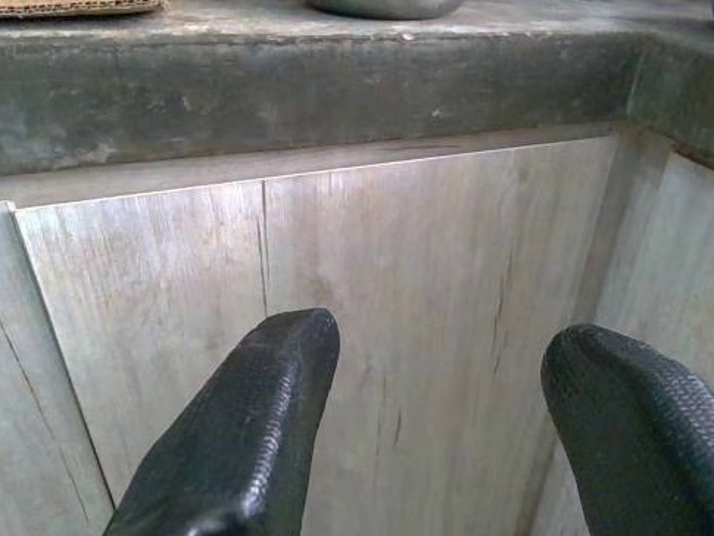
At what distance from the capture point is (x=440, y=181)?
0.476 meters

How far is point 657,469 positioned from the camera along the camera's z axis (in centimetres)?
6.4

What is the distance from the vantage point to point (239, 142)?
0.404 m

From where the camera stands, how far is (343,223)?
463 mm

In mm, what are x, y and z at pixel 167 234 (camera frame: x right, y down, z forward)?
(-129, -23, 418)

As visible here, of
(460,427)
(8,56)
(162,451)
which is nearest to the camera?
(162,451)

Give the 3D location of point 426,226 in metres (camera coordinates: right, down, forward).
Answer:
(0.058, -0.035, 0.494)

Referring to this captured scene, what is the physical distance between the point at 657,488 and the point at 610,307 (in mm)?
596

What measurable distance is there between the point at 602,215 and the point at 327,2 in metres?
0.320

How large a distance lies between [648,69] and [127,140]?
40.6cm

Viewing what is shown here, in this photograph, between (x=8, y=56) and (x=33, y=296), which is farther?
(x=33, y=296)

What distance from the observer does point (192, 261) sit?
1.426 feet

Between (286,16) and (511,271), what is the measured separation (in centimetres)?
29.6

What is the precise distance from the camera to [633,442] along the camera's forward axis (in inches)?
2.73

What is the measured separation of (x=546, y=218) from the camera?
1.773 feet

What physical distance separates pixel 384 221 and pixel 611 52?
23.0 cm

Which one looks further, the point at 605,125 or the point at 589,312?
the point at 589,312

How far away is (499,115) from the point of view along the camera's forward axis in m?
0.465

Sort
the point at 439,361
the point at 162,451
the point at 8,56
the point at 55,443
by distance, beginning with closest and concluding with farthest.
the point at 162,451, the point at 8,56, the point at 55,443, the point at 439,361

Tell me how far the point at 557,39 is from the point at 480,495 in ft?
1.858

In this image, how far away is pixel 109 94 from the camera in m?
0.362

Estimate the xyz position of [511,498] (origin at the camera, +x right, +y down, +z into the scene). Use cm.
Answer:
(21.1, 31.5, 79.8)

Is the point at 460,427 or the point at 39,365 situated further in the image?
the point at 460,427
